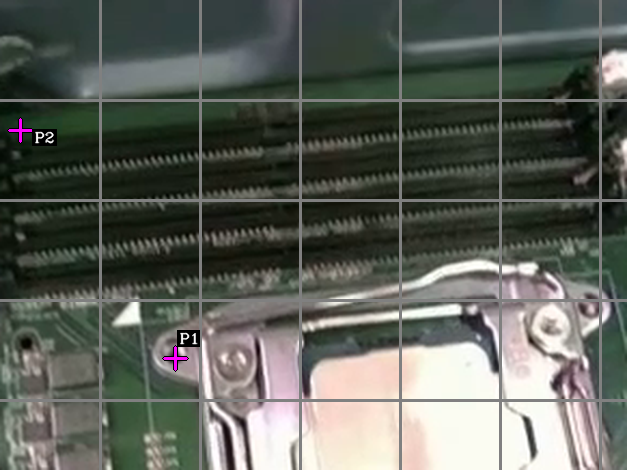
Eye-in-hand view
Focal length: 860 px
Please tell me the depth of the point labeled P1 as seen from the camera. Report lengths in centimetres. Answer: 18.5 centimeters
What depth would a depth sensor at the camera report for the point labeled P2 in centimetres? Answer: 19.8 centimeters
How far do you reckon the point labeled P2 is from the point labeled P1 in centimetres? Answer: 6.6 centimeters
